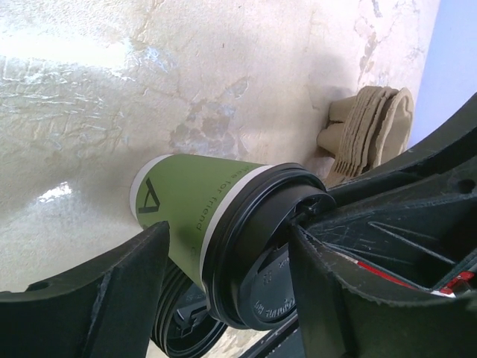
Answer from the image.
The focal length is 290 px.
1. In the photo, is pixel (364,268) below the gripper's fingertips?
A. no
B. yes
B
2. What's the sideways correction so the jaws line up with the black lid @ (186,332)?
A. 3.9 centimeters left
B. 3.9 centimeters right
A
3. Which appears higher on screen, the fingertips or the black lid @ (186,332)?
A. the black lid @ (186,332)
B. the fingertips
B
